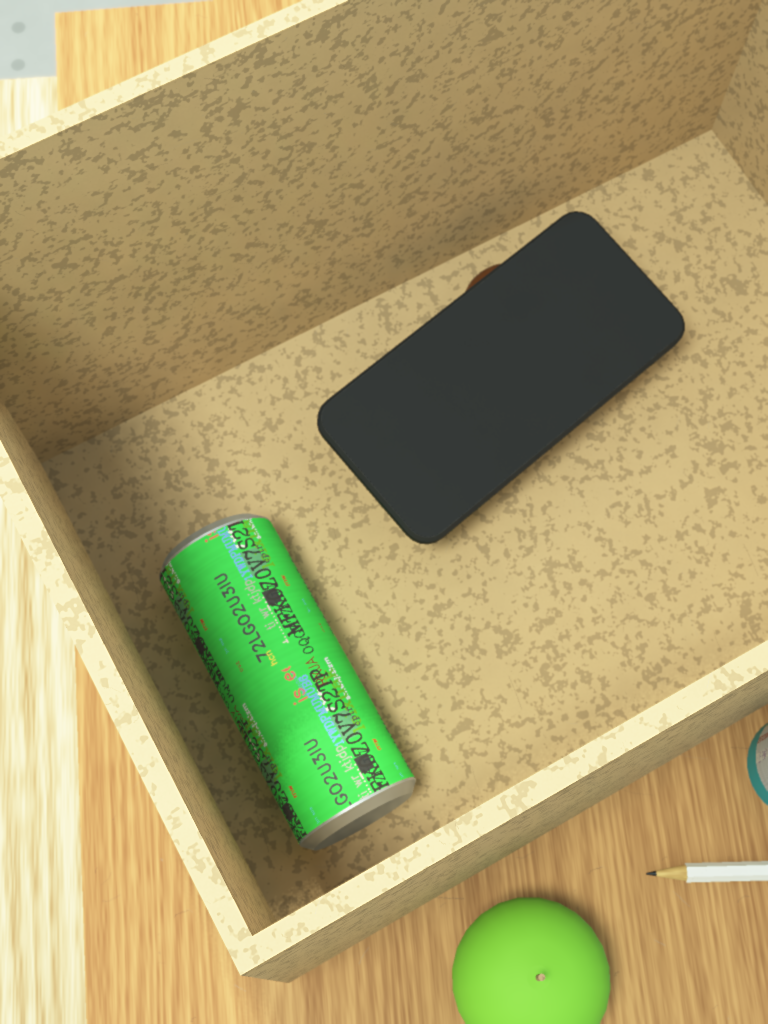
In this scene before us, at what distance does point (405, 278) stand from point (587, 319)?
0.326 feet

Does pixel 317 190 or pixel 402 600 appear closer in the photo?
pixel 317 190

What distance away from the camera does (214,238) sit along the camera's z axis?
1.797 feet

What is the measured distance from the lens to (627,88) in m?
0.62

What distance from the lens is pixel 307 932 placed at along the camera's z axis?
1.200 ft

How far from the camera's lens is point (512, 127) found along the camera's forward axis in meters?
0.59

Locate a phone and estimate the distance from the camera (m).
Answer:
(499, 376), 0.604 m

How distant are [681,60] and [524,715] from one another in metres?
0.29

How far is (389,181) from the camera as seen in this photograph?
57.9cm

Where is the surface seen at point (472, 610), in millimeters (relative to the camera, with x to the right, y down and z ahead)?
(39, 43, 619)

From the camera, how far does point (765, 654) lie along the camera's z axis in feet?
1.28

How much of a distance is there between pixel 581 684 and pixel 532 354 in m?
0.14

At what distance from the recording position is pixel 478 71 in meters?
0.54

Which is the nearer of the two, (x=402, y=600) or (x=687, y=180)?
(x=402, y=600)

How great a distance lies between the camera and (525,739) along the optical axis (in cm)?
60.0

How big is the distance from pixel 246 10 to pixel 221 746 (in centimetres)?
38.0

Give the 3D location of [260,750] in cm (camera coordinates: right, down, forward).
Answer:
(-4.9, 9.5, 55.8)

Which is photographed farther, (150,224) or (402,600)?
(402,600)
